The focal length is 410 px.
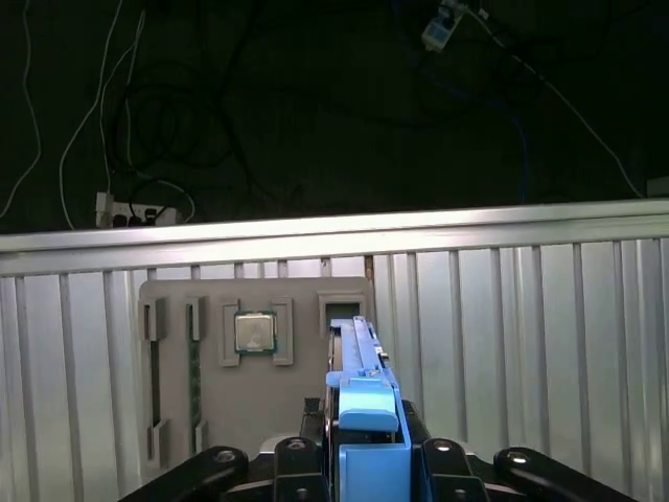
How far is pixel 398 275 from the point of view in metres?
0.388

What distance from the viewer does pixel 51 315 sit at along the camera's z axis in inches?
14.76

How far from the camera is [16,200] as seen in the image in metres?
1.197

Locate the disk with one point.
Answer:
(361,366)

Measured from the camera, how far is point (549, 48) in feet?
4.088

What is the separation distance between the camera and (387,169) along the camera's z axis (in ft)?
4.041

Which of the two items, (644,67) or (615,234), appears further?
(644,67)

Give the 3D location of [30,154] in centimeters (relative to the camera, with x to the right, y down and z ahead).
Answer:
(-89.2, -30.0, 119.9)

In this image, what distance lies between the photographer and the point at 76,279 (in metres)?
0.375

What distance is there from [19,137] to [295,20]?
881 millimetres

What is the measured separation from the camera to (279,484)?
9.0 centimetres

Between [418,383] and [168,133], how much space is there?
109.8 cm

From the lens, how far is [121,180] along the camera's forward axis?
119.9 cm

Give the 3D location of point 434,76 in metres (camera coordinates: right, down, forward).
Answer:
(0.299, -0.539, 1.235)

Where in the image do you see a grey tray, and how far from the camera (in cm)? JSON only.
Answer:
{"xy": [210, 388], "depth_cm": 37.1}

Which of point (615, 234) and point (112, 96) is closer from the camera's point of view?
point (615, 234)

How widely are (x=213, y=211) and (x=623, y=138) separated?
1.269m

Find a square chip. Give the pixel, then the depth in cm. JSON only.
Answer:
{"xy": [253, 333], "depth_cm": 36.2}

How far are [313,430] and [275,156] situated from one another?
3.802 feet

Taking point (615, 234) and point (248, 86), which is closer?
point (615, 234)
